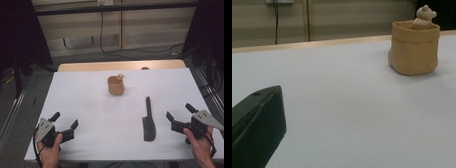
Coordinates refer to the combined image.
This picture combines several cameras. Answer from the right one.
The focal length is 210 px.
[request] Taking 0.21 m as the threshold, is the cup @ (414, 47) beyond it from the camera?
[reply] Yep
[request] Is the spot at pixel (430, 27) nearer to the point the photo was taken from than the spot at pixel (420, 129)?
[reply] Nope
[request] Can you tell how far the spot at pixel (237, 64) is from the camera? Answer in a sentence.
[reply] Along the camera's viewing axis, the spot at pixel (237, 64) is 0.373 m out.
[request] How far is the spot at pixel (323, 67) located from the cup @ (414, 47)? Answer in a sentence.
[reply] Going straight from the spot at pixel (323, 67) to the cup @ (414, 47) covers 0.153 m.
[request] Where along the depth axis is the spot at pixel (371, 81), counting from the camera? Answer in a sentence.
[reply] The camera sees the spot at pixel (371, 81) at a depth of 0.328 m.
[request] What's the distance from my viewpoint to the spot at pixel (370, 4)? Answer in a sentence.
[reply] The camera sees the spot at pixel (370, 4) at a depth of 1.622 m.
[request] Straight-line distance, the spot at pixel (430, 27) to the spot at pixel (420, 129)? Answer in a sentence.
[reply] Going straight from the spot at pixel (430, 27) to the spot at pixel (420, 129) covers 0.195 m.
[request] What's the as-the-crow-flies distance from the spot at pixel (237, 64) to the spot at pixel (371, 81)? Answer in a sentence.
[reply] A straight line from the spot at pixel (237, 64) to the spot at pixel (371, 81) would be 0.229 m long.
